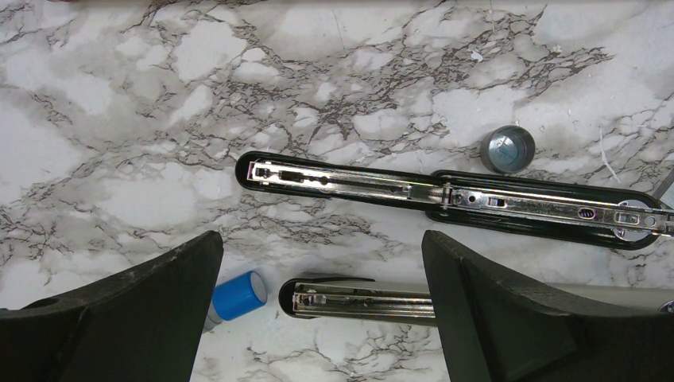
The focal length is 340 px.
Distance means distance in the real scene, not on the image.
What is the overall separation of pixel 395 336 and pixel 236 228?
0.15 metres

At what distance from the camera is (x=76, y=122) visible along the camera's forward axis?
274mm

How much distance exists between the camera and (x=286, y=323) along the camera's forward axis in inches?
10.38

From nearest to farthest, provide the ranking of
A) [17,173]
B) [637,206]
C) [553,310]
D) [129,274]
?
[553,310] < [129,274] < [637,206] < [17,173]

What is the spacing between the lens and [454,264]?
113 millimetres

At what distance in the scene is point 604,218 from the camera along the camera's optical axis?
0.703 feet

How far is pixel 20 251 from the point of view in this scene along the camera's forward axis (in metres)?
0.28

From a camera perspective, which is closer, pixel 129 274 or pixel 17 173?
pixel 129 274

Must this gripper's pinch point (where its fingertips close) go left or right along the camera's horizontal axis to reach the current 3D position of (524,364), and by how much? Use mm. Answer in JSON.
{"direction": "right", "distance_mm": 47}

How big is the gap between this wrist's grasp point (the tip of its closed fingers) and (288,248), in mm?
119

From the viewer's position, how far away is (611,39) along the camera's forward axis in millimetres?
237

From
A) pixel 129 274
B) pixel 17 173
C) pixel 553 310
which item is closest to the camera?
pixel 553 310

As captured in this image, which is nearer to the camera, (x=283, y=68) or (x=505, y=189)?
(x=505, y=189)

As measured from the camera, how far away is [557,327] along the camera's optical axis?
2.44 inches

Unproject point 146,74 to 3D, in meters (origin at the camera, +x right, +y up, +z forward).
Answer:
(-0.152, 0.094, 0.267)

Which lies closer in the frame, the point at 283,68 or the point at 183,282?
the point at 183,282

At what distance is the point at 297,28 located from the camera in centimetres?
25.6

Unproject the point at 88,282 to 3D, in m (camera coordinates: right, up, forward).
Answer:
(-0.205, -0.071, 0.277)

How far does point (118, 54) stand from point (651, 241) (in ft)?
1.36

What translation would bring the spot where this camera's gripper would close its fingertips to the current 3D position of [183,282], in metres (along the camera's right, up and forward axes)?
(-0.043, -0.009, -0.040)

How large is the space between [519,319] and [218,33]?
0.900ft

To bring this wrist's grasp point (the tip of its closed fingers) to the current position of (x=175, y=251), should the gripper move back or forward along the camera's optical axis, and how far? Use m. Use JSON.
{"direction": "back", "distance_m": 0.036}

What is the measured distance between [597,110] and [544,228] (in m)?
0.09

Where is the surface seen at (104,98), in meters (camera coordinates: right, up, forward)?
(-0.188, 0.077, 0.271)

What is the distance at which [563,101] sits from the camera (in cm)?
24.1

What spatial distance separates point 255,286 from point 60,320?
19.1cm

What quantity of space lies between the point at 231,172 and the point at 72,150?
13.5cm
